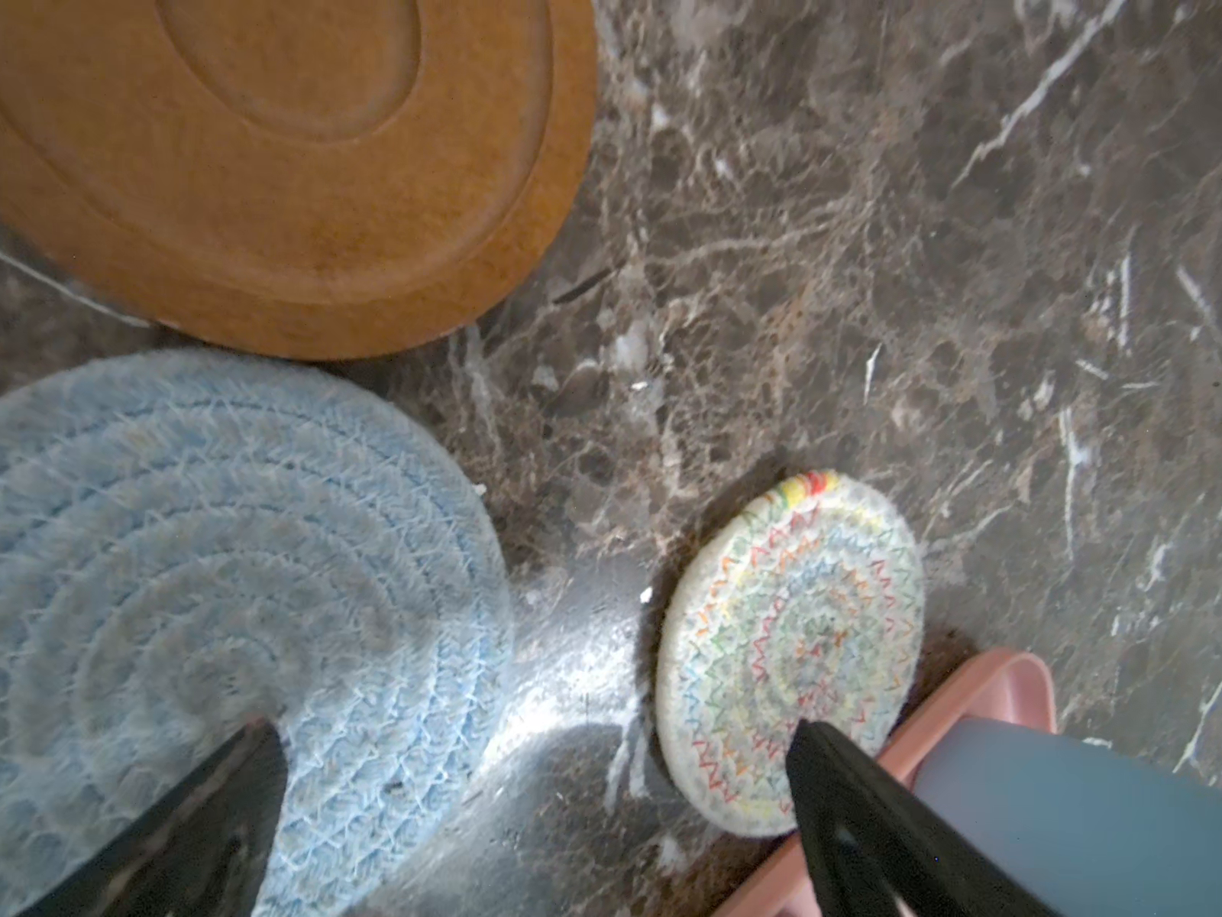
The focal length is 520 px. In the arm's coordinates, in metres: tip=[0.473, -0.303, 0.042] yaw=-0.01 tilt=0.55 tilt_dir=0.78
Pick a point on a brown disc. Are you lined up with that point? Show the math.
Brown disc: at (303, 173)
Where the gripper would land: (496, 697)
Offset right in the picture ≈ -0.036 m
Offset up in the picture ≈ 0.097 m
Picture right, in the arm's axes = (cos(yaw), sin(yaw)) = (cos(-0.01), sin(-0.01)) = (1.000, -0.010)
Picture up, in the arm's axes = (-sin(yaw), cos(yaw)) = (0.010, 1.000)
Move = offset right × picture right + offset up × picture up = -0.036 × (1.000, -0.010) + 0.097 × (0.010, 1.000) = (-0.035, 0.097) m
Target = tip + move = (0.473, -0.303) + (-0.035, 0.097) = (0.438, -0.206) m
Distance to move = √((-0.035)² + 0.097²) = 0.103 m
Lined up (within 0.02 m)? 0.103 ≥ 0.02, so no
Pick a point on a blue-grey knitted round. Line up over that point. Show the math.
Blue-grey knitted round: at (185, 542)
Where the gripper would land: (496, 697)
Offset right in the picture ≈ -0.056 m
Offset up in the picture ≈ 0.037 m
Picture right, in the arm's axes = (cos(yaw), sin(yaw)) = (cos(-0.01), sin(-0.01)) = (1.000, -0.010)
Picture up, in the arm's axes = (-sin(yaw), cos(yaw)) = (0.010, 1.000)
Move = offset right × picture right + offset up × picture up = -0.056 × (1.000, -0.010) + 0.037 × (0.010, 1.000) = (-0.056, 0.038) m
Target = tip + move = (0.473, -0.303) + (-0.056, 0.038) = (0.417, -0.265) m
Distance to move = √((-0.056)² + 0.038²) = 0.068 m
Lined up to begin with (within 0.02 m)? 0.068 ≥ 0.02, so no
